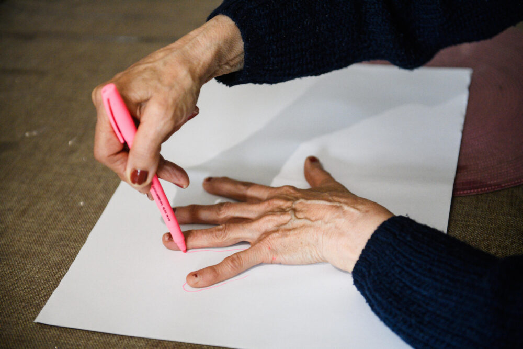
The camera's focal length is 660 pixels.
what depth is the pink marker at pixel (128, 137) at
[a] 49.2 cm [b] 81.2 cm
a
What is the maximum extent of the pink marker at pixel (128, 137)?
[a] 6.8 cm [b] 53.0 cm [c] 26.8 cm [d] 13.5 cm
d
